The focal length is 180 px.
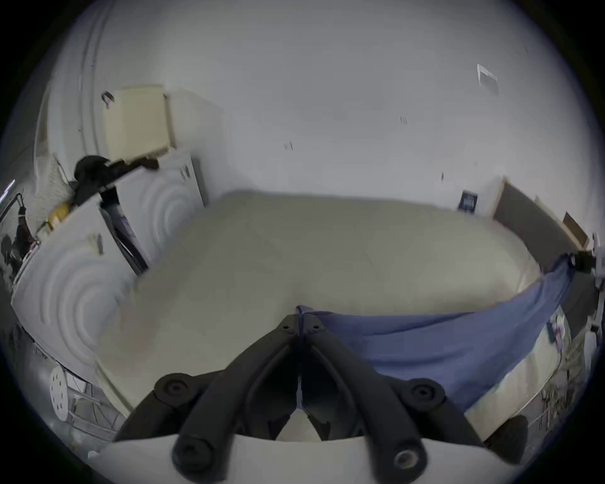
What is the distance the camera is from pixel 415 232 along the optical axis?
0.665 metres

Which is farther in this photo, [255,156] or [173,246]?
[255,156]

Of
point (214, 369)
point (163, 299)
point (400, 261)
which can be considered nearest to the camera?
point (214, 369)

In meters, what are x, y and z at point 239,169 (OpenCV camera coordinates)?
(-0.402, -0.465, 1.024)

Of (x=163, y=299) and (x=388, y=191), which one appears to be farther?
(x=388, y=191)

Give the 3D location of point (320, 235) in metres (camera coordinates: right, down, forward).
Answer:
(0.064, -0.027, 0.655)

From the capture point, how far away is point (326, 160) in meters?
0.935

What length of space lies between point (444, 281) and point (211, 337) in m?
0.682

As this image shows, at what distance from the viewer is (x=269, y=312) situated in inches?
16.19

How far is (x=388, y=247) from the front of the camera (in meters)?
0.592

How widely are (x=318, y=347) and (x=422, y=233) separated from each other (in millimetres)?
772

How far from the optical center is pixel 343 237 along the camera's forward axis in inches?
25.39

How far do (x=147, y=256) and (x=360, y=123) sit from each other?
1.243 metres

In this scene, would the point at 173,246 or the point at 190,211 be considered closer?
the point at 173,246

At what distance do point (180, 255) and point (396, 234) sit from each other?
84.8cm

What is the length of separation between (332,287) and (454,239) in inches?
25.31

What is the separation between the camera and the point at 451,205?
94.7cm

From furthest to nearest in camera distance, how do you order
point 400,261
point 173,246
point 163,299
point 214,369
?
1. point 173,246
2. point 400,261
3. point 163,299
4. point 214,369

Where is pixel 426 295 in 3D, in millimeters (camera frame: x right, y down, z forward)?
(354, 150, 420)

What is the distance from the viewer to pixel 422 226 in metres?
0.701

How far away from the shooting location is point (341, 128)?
2.666 ft

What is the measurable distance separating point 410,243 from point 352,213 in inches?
11.57

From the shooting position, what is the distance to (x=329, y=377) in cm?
6.8
